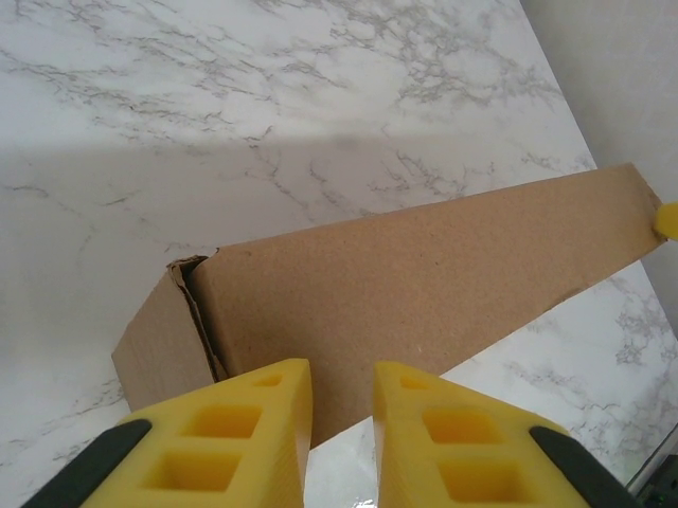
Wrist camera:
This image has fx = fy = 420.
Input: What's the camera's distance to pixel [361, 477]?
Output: 26.5 cm
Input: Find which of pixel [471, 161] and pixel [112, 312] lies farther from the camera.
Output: Pixel [471, 161]
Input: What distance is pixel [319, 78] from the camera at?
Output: 36.7 cm
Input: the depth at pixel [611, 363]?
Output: 46.6 cm
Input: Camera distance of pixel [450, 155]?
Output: 43.4 cm
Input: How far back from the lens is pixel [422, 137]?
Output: 41.7 cm
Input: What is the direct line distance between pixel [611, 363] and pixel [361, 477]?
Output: 35.8 cm
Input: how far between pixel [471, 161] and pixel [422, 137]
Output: 7.2 cm
